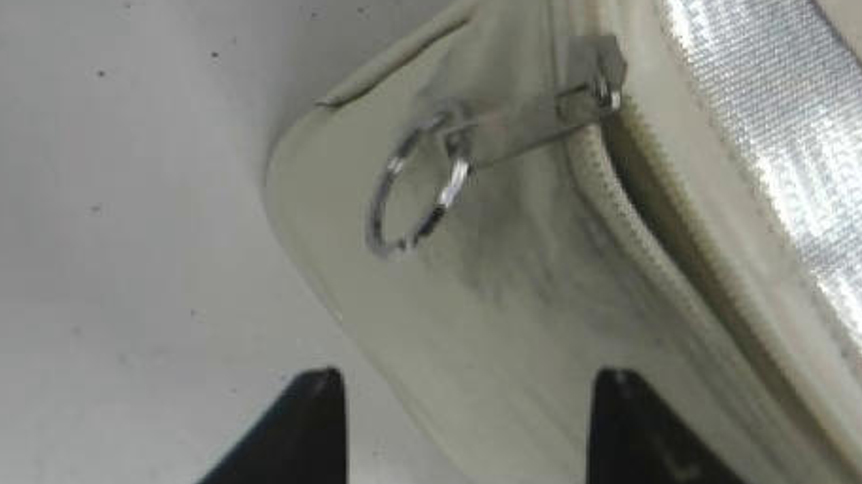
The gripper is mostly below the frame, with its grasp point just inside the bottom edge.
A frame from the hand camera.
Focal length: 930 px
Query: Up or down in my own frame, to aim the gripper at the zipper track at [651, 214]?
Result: up
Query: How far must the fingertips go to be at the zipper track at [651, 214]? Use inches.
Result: 1.9
